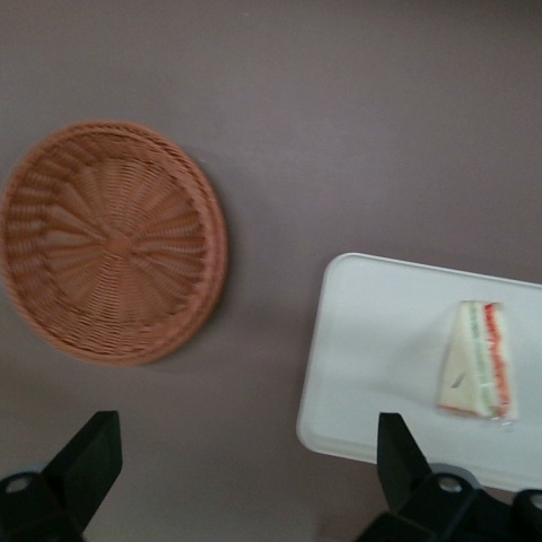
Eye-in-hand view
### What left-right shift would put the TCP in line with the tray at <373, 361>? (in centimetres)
About 12.7 cm right.

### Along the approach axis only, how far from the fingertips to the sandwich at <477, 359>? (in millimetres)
Something like 320 mm.

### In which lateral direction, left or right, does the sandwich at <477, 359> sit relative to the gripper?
Right, that's it.

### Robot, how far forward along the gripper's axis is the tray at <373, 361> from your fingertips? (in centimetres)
Looks like 38.2 cm.

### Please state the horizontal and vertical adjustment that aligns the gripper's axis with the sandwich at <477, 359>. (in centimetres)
Move 23.2 cm right and 9.6 cm down.

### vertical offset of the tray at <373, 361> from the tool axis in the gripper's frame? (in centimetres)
Go 12.1 cm down.

